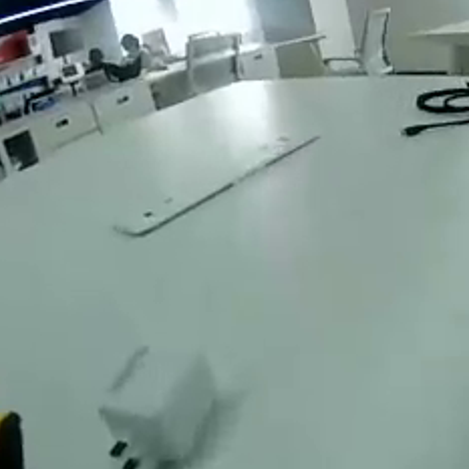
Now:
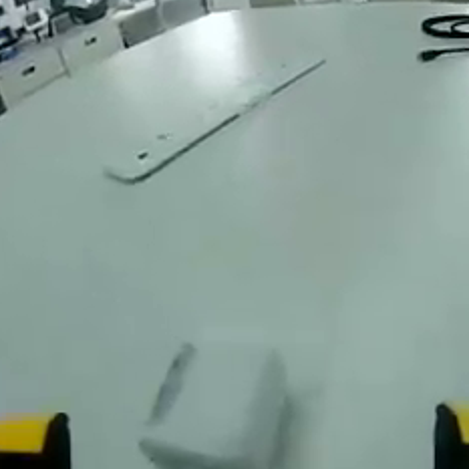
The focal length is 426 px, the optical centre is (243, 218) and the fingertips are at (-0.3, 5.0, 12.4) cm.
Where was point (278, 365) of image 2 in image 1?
[205, 369]
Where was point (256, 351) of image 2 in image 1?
[190, 356]
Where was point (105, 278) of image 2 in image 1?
[103, 308]
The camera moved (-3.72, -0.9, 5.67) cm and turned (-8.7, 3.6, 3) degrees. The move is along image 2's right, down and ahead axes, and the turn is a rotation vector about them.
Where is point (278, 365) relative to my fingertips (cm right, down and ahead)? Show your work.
In image 1: (205, 369)
Lens distortion: small
Without the rotation = (205, 369) rotated by (8.7, -3.6, -3) degrees = (186, 303)
Disparity in x = 186 - 278 = -92 px
Pixels from centre = 186 - 243 = -57 px
Depth = (focal length * move right - pixels from centre * move ahead) / disparity = (426 * (-3.72) - (-57) * 5.67) / (-92) = (-1584.72 - (-323.19)) / (-92) = -1261.53 / (-92) = 13.7 cm
Right of the camera: about 1.2 cm
Down from the camera: about 4.9 cm
Offset = (right, down, depth) - fingertips = (1.2, 4.9, 13.7) - (-0.3, 5.0, 12.4) = (1.5, -0.1, 1.3) cm
Would the fingertips close on that exact spot? maybe
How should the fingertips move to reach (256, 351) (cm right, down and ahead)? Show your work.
In image 1: (190, 356)
Lens distortion: small
Without the rotation = (190, 356) rotated by (8.7, -3.6, -3) degrees = (170, 291)
Disparity in x = 170 - 256 = -86 px
Pixels from centre = 170 - 243 = -73 px
Depth = (focal length * move right - pixels from centre * move ahead) / disparity = (426 * (-3.72) - (-73) * 5.67) / (-86) = (-1584.72 - (-413.91)) / (-86) = -1170.81 / (-86) = 13.6 cm
Right of the camera: about 0.4 cm
Down from the camera: about 4.4 cm
Offset = (right, down, depth) - fingertips = (0.4, 4.4, 13.6) - (-0.3, 5.0, 12.4) = (0.7, -0.6, 1.2) cm
Would the fingertips close on that exact spot? maybe
